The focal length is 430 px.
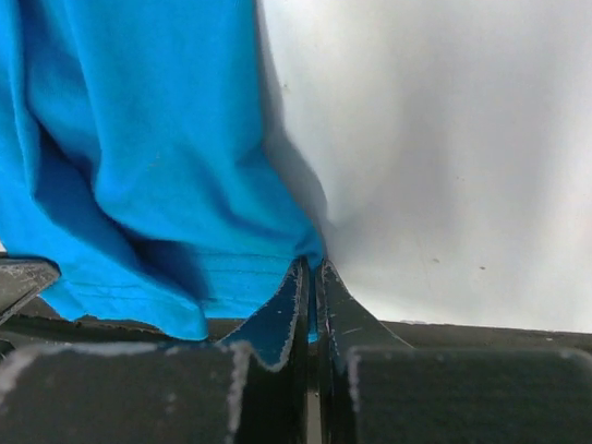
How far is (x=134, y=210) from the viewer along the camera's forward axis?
6.64 inches

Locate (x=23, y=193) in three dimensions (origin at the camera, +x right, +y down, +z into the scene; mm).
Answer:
(-126, -13, 203)

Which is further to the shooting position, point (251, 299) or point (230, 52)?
point (251, 299)

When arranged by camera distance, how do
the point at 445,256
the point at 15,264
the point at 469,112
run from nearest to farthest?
the point at 469,112
the point at 445,256
the point at 15,264

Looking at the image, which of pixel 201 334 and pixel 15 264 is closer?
pixel 201 334

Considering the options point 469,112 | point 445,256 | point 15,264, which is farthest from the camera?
point 15,264

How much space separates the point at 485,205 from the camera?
11.8 centimetres

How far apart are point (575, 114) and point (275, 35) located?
82 mm

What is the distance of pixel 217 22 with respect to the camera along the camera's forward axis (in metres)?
0.122

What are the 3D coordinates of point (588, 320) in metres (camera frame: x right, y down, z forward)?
(0.084, 0.028, 0.118)

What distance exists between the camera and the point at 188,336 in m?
0.205

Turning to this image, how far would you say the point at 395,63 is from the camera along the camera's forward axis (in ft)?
0.367

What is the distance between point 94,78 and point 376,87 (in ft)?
0.306

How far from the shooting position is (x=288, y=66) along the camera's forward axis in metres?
0.128

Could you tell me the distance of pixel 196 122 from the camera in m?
0.139

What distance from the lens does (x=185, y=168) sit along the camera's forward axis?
15.0 cm

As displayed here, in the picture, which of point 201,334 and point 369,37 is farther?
point 201,334

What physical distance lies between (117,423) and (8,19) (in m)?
0.168

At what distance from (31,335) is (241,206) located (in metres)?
0.302

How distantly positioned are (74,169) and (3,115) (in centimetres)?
3.4

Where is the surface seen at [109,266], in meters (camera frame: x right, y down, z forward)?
(-0.082, 0.019, 0.192)

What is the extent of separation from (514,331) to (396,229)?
0.163 ft

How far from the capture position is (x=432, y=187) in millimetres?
123
